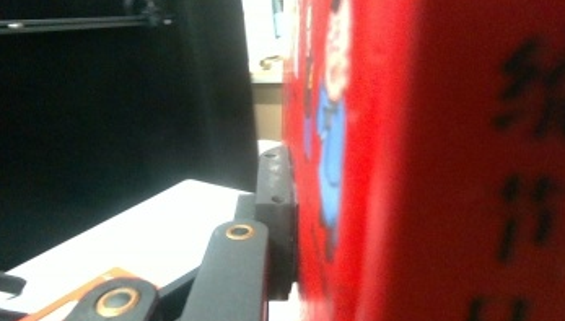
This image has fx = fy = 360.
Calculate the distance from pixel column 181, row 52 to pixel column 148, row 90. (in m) about 0.24 m
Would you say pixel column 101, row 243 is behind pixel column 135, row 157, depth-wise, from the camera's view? nope
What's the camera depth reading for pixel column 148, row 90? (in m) about 1.51 m
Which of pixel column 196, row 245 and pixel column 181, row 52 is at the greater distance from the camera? pixel column 181, row 52
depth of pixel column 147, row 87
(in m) about 1.50 m
